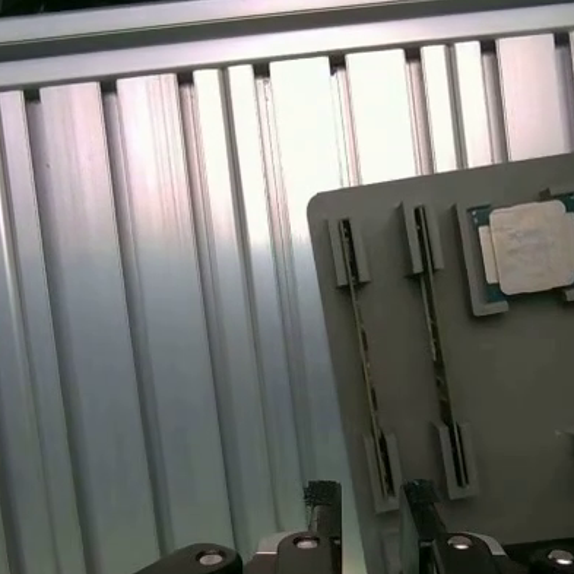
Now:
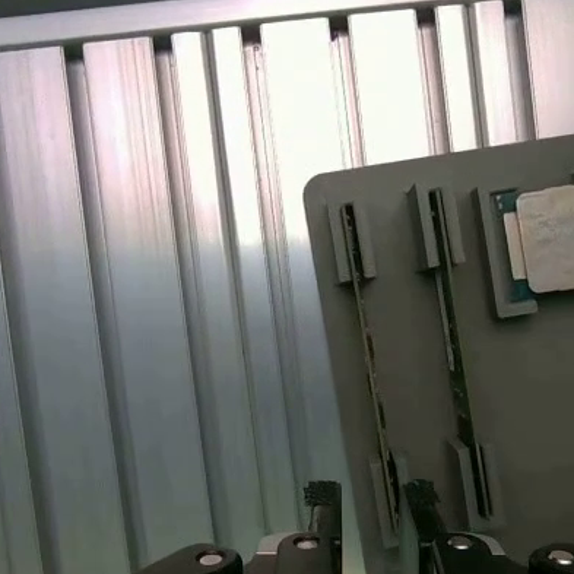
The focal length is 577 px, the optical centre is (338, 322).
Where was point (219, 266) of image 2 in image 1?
[234, 271]
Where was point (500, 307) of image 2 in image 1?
[476, 307]
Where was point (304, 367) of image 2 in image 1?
[307, 358]
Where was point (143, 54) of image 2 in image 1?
[169, 88]
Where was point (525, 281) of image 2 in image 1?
[497, 284]
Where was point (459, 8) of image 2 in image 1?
[442, 47]
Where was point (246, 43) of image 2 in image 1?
[257, 77]
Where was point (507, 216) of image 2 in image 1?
[482, 229]
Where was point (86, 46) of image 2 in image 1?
[119, 81]
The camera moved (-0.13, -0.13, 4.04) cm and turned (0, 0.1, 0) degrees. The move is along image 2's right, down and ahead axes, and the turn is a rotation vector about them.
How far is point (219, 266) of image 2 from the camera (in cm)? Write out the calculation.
Same point in image 1: (234, 271)
Lens distortion: small
Without the rotation = (234, 271) rotated by (0, -0.1, 0) degrees = (233, 271)
Parallax in x = 233 − 219 = 14 px
Pixels from centre = 233 − 338 = -105 px
Depth = (focal length × move right − pixels from centre × move ahead) / parallax = (577 × (-0.13) − (-105) × 4.04) / 14 = (-75.01 − (-424.2)) / 14 = 349.19 / 14 = 24.9 cm
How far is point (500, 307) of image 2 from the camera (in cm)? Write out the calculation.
Same point in image 1: (476, 307)
Lens distortion: small
Without the rotation = (476, 307) rotated by (0, -0.1, 0) degrees = (475, 307)
Parallax in x = 475 − 500 = -25 px
Pixels from centre = 475 − 338 = 137 px
Depth = (focal length × move right − pixels from centre × move ahead) / parallax = (577 × (-0.13) − 137 × 4.04) / (-25) = (-75.01 − 553.48) / (-25) = -628.49 / (-25) = 25.1 cm
